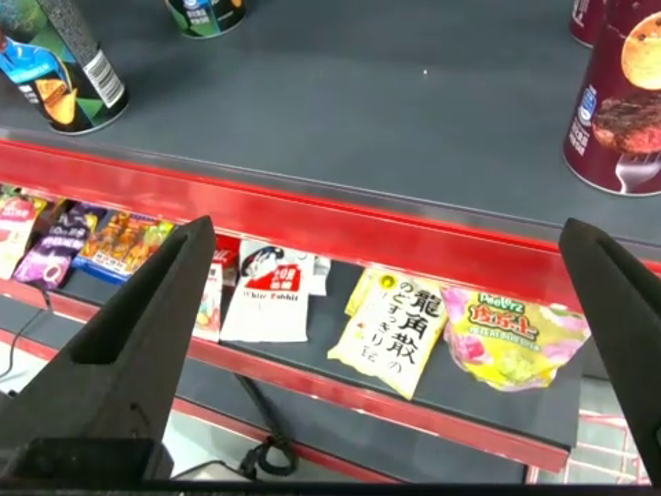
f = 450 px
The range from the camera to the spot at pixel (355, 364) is 628 mm.
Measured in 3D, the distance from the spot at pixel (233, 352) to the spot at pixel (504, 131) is 544 mm.
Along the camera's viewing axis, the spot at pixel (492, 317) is 513 mm out.
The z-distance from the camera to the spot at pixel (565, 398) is 565 mm.
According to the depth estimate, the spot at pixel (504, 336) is 519 mm from the camera.
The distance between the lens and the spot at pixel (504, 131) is 279 mm.
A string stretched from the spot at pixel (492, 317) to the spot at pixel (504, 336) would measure 29 mm.
